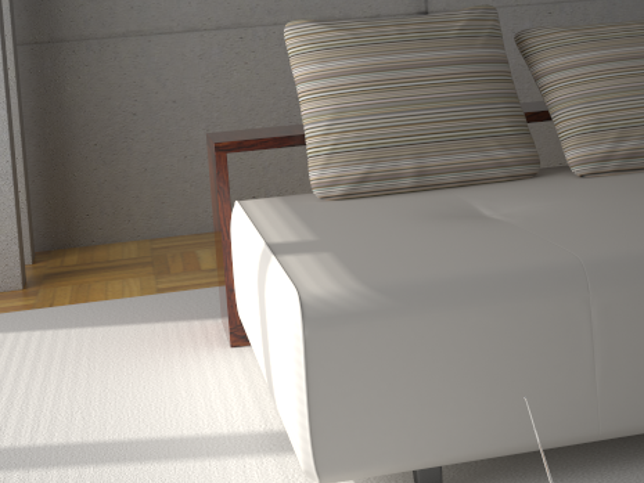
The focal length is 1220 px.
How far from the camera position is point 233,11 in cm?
654

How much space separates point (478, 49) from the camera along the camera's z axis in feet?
13.9

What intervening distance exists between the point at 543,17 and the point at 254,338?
12.3 ft

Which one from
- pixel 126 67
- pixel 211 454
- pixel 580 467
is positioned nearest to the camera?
pixel 580 467

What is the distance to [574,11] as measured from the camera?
6.84 meters

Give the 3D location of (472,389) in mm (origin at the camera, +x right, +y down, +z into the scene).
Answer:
(343, 330, 2839)

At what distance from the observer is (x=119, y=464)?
11.0 ft

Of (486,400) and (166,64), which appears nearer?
(486,400)

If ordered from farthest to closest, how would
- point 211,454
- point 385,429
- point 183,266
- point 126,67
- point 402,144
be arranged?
point 126,67 → point 183,266 → point 402,144 → point 211,454 → point 385,429

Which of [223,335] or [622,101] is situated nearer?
[622,101]

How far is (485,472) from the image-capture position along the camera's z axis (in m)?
3.06

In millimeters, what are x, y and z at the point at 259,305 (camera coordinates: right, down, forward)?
(-168, 168, 3414)

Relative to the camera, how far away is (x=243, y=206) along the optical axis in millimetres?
4072

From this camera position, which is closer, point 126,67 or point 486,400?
point 486,400

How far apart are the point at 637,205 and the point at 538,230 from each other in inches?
16.0

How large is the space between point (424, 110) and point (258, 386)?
3.41 ft

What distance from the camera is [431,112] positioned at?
4.07 meters

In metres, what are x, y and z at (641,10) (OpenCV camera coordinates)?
(1.85, -1.33, 6.91)

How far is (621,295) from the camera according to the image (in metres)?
2.86

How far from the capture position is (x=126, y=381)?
13.5 feet

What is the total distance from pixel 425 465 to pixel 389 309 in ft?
1.22

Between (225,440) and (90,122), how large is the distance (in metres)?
3.41

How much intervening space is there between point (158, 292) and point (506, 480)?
2.64 m
